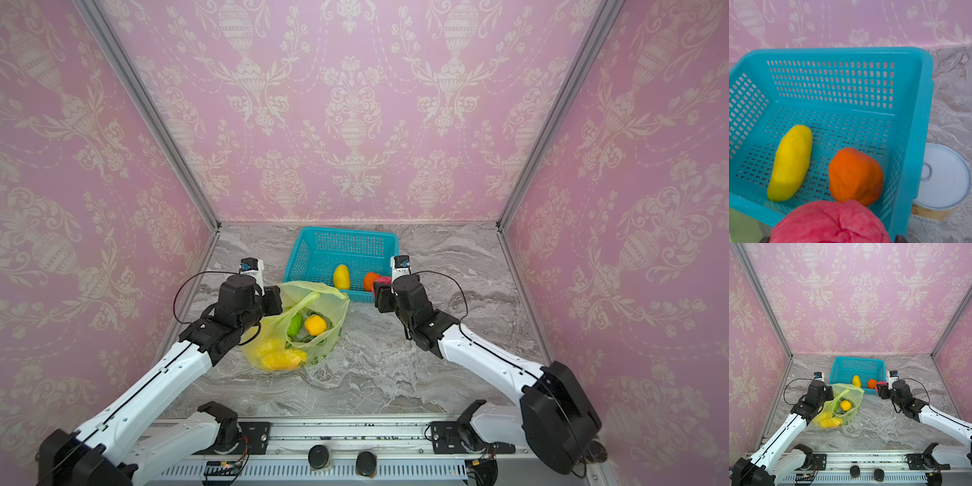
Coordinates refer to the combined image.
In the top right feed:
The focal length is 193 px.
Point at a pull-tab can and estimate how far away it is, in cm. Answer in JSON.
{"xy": [941, 174], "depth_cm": 21.3}
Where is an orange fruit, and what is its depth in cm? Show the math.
Pixel: (854, 176)
Edges: (828, 171), (883, 181)
Apparent span = √((883 − 828)² + (181 − 171)²) = 56 px
True span ≈ 7.0 cm
Depth = focal length × true span / apparent span = 193 × 7.0 / 56 = 24.1 cm
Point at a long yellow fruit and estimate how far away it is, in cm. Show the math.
Pixel: (791, 163)
Edges: (774, 160), (808, 167)
Apparent span = √((808 − 774)² + (167 − 160)²) = 35 px
True span ≈ 5.3 cm
Depth = focal length × true span / apparent span = 193 × 5.3 / 35 = 29.2 cm
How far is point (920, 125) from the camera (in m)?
0.20
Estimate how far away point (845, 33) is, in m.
0.47
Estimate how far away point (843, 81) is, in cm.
34.3
